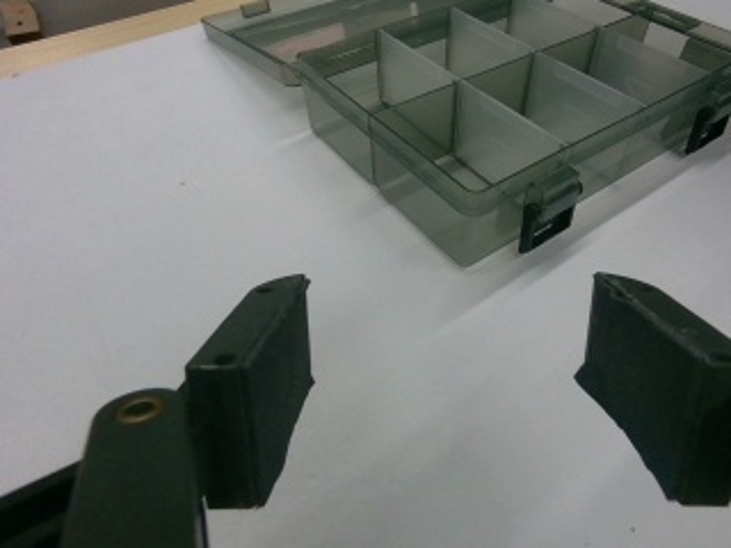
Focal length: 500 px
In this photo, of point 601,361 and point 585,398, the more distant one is point 585,398.
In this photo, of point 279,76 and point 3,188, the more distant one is point 279,76.
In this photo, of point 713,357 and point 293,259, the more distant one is point 293,259.
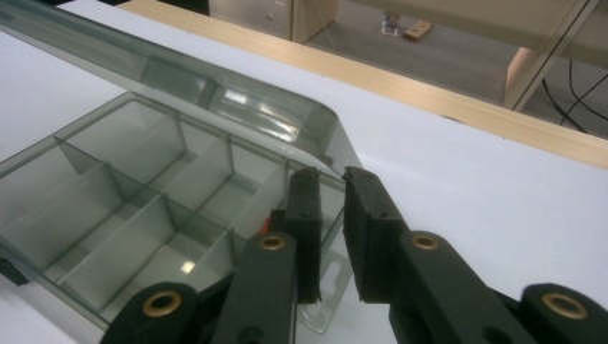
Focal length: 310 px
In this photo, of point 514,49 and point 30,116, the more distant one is point 514,49.
